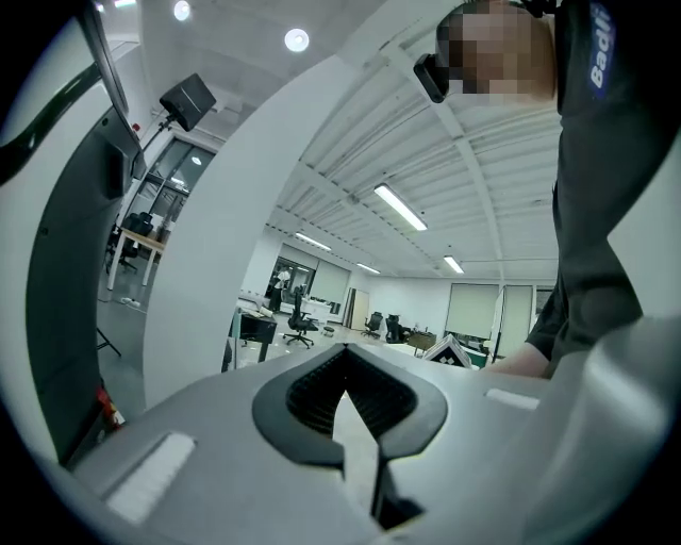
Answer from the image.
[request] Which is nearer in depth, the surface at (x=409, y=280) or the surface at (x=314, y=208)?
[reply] surface at (x=314, y=208)
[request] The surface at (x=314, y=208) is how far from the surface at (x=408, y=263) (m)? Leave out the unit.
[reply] 3.35
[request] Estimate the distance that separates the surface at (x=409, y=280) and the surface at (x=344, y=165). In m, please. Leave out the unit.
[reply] 4.22
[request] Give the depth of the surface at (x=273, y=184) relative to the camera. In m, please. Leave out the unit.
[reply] 0.46
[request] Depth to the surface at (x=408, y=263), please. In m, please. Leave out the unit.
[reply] 4.93
